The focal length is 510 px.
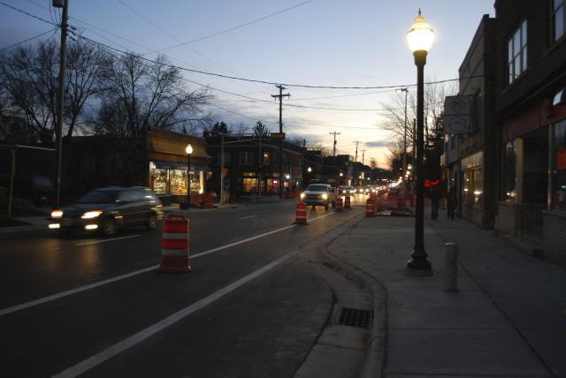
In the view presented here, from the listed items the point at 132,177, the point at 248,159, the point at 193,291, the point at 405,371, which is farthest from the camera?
the point at 248,159

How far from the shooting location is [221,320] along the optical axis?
21.8ft

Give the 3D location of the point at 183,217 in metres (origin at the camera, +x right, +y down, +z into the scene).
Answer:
(-1.98, 0.57, 10.12)

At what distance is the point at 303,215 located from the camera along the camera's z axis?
72.7 feet

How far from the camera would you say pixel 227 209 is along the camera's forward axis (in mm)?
36625

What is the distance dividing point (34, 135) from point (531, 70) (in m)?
34.0

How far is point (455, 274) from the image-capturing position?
7.79 metres

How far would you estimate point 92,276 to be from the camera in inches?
367

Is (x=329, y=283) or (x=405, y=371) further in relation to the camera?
(x=329, y=283)

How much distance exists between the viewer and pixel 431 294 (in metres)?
7.70

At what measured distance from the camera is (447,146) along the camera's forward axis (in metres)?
39.1

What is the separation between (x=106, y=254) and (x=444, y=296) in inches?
316

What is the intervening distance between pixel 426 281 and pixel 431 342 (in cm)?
358

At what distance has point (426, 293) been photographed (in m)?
7.77

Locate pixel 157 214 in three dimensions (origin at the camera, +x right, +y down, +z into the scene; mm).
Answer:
(-4658, 938, 18906)

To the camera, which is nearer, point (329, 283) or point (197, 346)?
point (197, 346)

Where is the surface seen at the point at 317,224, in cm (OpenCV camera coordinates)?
(153, 157, 2230)

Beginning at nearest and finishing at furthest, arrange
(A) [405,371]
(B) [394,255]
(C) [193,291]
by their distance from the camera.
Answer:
1. (A) [405,371]
2. (C) [193,291]
3. (B) [394,255]

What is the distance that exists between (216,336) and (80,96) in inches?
1586

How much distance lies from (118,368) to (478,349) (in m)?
3.52

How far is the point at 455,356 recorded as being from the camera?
4.87m

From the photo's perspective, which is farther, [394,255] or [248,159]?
[248,159]

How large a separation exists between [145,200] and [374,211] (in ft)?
45.3
